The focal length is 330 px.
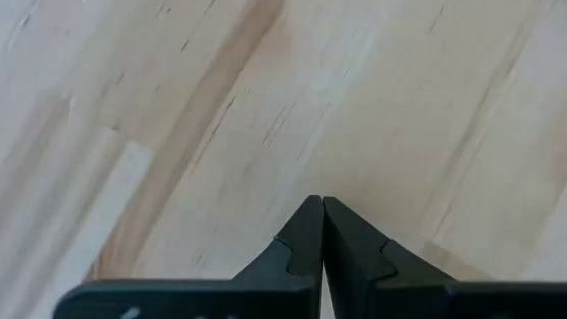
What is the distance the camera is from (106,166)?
0.106m

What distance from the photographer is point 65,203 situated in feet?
0.347

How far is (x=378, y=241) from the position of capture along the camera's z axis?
2.89 inches

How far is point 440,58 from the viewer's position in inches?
4.38

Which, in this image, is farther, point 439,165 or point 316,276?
point 439,165

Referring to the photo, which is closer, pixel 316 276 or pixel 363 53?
pixel 316 276

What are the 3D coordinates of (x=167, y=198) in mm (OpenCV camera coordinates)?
(-37, 13, 108)

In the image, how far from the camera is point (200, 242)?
0.357 feet

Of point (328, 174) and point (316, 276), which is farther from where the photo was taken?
point (328, 174)

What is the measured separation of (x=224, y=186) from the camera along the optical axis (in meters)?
0.108

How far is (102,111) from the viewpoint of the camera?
0.105 metres

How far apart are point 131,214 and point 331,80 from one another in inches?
3.08

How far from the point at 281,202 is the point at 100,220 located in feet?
0.191

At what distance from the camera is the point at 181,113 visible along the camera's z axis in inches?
4.20

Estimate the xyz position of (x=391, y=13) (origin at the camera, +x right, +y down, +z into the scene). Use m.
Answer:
(0.037, -0.050, 0.110)

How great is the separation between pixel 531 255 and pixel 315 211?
0.290 feet

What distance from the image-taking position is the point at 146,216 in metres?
0.107

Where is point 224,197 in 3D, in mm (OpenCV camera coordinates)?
(-19, 12, 109)

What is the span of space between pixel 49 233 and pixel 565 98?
183 mm

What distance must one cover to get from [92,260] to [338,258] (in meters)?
0.079

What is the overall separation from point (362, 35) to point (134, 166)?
86mm
